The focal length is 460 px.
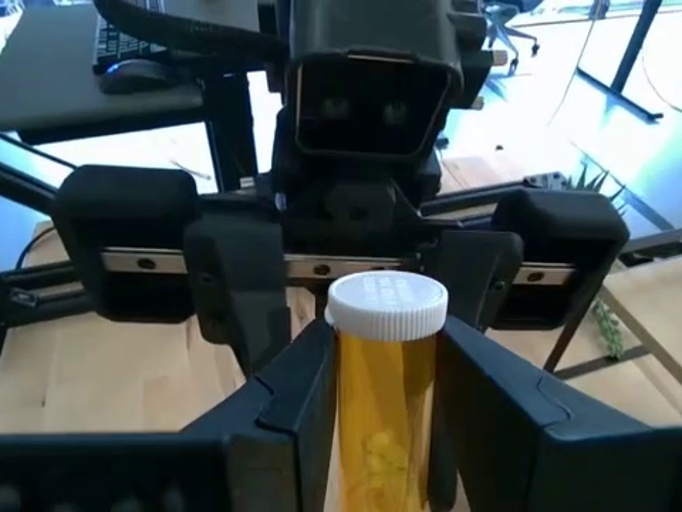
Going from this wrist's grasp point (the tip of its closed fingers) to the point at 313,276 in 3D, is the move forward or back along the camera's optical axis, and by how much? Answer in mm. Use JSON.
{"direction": "forward", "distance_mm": 55}

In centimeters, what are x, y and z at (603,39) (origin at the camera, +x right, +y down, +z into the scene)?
(203.2, -168.0, 350.7)

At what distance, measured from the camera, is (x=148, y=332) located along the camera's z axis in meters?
0.50

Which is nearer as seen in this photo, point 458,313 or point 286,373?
point 286,373

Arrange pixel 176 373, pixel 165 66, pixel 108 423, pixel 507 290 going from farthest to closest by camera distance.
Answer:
pixel 165 66
pixel 176 373
pixel 108 423
pixel 507 290

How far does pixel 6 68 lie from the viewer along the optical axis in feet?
2.81

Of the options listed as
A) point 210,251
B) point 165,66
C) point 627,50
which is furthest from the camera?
point 627,50

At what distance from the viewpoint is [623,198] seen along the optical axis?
217.6cm

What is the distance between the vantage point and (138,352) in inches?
18.92

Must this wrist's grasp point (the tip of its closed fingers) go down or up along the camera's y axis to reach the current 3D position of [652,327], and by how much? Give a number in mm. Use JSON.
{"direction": "down", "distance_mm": 33}

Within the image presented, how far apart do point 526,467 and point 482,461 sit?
0.62 inches

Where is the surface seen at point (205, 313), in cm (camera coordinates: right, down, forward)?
(-4.7, 2.0, 15.9)

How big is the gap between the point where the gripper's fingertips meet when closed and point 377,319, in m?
0.02

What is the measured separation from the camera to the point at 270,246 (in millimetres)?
143

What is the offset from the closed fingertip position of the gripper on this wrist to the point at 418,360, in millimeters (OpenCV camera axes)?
(4, 3, -13)

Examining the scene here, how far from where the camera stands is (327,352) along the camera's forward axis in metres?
0.09

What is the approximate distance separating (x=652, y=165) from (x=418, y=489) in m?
2.84

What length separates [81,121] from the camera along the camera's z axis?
2.461 feet

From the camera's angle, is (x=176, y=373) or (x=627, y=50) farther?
(x=627, y=50)

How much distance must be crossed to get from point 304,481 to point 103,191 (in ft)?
0.39

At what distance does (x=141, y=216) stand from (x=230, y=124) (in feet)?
2.42

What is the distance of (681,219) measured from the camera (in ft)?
6.71

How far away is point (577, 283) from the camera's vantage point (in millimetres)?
178

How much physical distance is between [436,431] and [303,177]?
96 mm

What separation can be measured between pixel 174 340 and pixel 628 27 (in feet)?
14.48

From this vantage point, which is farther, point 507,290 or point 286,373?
point 507,290

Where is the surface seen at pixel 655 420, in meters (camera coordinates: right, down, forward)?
(0.298, 0.156, 0.428)
